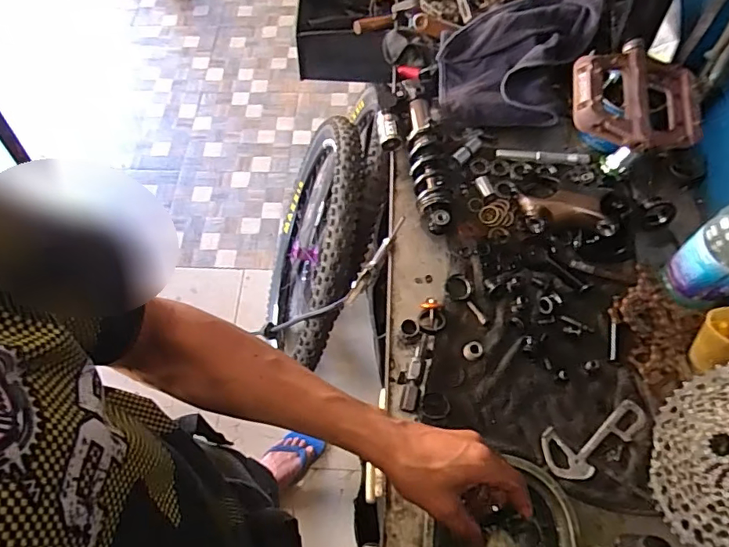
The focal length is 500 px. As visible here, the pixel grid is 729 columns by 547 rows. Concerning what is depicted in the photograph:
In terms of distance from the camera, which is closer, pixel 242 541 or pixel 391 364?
pixel 242 541

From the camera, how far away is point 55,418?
0.24m

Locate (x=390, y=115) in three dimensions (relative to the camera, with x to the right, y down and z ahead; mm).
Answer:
(36, -226, 722)

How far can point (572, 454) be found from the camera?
567 millimetres

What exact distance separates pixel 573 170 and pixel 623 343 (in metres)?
0.25

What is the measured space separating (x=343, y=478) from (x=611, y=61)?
1.19 metres

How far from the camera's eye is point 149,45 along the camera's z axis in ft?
6.93

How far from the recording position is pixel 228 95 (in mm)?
1965

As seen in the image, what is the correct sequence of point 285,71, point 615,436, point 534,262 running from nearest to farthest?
point 615,436 < point 534,262 < point 285,71

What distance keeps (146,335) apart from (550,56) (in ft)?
2.20

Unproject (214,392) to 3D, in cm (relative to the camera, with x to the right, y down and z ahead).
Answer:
(-13.2, 10.4, 43.7)

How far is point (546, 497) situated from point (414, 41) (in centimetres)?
68.8

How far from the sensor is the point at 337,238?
3.172 feet

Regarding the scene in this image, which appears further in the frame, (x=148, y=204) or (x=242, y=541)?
(x=148, y=204)

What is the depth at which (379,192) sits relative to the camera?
1020 mm

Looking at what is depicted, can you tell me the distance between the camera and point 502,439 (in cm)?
57.4

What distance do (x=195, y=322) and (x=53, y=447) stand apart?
0.649 feet

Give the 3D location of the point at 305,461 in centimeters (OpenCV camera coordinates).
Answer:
(-15.8, 50.1, 134.1)

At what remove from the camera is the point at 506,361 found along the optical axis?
614 mm

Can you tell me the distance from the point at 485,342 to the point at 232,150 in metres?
1.48

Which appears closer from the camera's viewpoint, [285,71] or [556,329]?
[556,329]

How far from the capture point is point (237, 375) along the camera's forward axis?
0.43 meters

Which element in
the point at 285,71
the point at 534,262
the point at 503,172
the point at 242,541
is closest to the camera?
the point at 242,541
